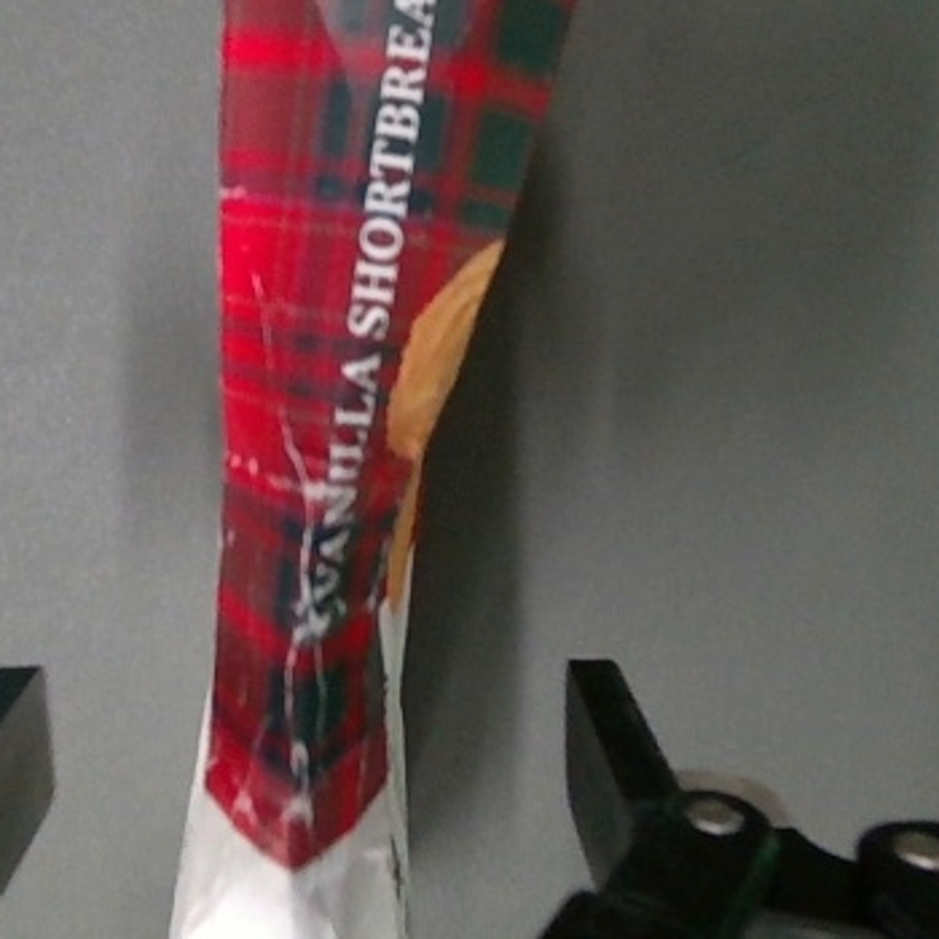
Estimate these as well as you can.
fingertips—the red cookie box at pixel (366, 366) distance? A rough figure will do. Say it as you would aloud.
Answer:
Eight centimetres.
